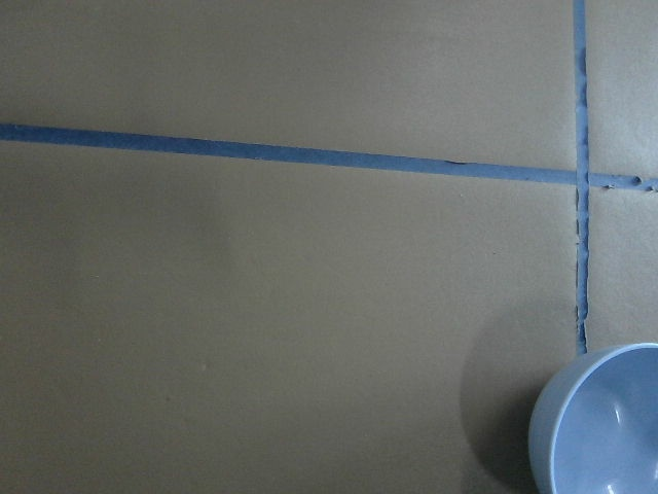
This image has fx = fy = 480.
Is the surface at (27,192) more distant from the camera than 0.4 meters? no
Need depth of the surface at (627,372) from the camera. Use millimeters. Somewhere near 313 millimeters.
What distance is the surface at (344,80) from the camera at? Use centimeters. Maybe 31.8 centimeters.
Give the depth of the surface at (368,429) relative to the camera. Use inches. That's 12.2 inches.
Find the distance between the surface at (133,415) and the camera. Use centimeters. Somewhere near 28.3 centimeters.
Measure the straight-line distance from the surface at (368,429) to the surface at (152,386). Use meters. Just about 0.137 meters.
